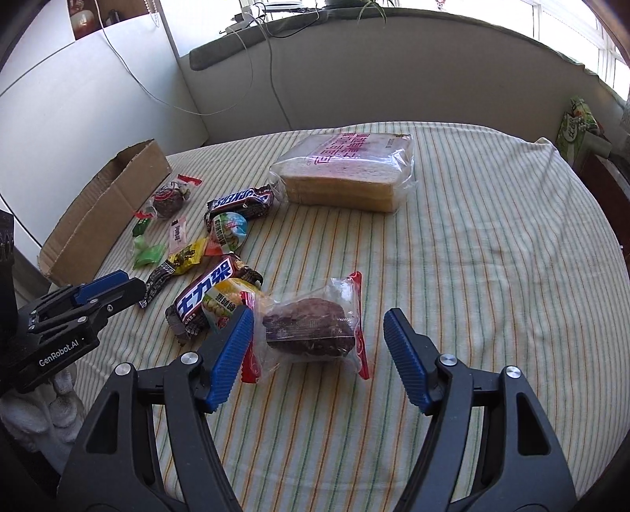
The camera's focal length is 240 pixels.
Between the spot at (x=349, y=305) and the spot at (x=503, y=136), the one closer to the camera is the spot at (x=349, y=305).
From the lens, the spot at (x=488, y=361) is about 10 centimeters away.
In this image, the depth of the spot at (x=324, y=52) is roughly 44 centimeters.
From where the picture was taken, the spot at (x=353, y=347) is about 10 centimeters away.
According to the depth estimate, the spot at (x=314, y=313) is 11 centimeters from the camera.
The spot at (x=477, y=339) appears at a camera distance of 11 centimeters.
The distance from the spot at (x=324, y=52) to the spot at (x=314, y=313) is 61 centimeters.
